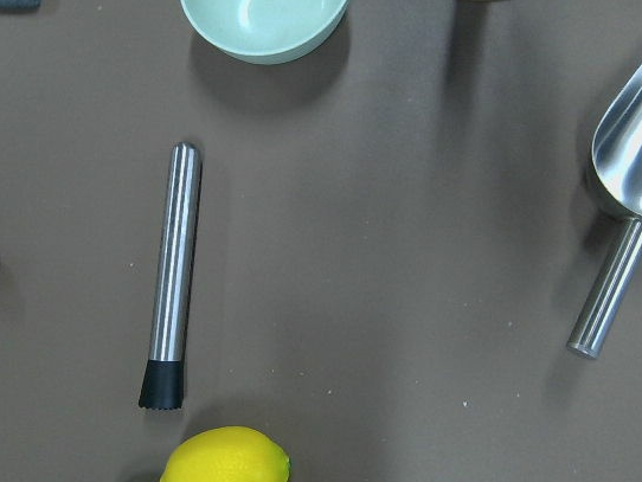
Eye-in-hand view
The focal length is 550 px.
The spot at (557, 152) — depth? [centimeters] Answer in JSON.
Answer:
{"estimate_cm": 41.0}
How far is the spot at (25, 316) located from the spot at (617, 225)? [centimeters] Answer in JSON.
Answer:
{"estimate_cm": 46.8}
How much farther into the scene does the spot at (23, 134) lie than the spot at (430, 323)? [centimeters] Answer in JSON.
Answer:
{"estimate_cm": 7.0}
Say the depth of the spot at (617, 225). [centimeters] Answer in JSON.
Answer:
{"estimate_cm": 39.7}
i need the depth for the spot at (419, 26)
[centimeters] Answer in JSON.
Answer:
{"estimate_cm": 43.9}
